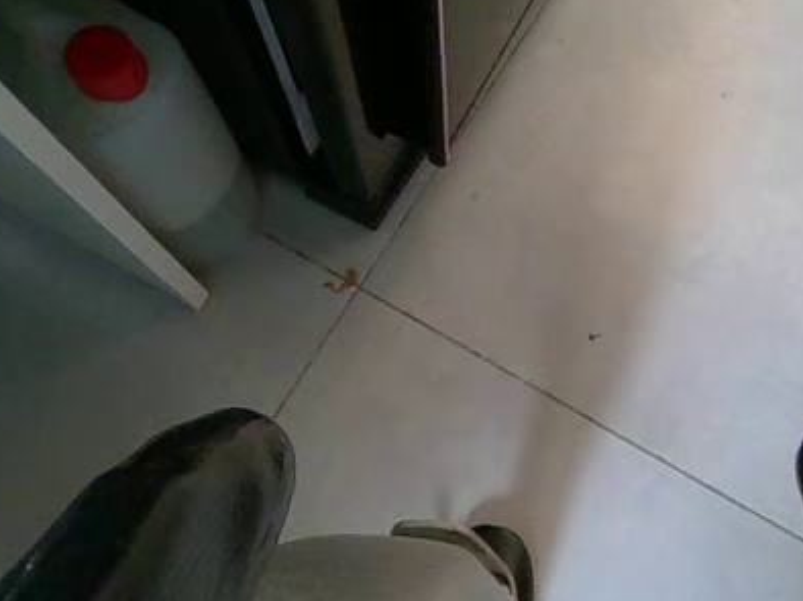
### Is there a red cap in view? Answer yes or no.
Yes

